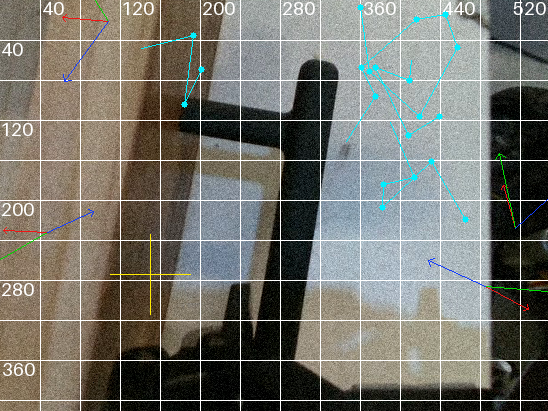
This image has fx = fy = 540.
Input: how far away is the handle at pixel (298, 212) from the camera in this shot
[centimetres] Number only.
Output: 16.1
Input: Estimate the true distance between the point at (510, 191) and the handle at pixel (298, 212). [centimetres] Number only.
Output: 60.6
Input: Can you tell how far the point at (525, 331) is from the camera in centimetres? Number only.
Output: 14.9
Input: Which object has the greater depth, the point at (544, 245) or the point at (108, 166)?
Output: point at (544, 245)
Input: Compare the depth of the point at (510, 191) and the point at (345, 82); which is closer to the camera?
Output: point at (345, 82)
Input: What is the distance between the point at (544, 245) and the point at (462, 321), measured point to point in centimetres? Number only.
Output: 43.0
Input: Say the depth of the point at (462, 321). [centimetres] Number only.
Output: 25.4
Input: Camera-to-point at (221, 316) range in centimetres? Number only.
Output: 25.7
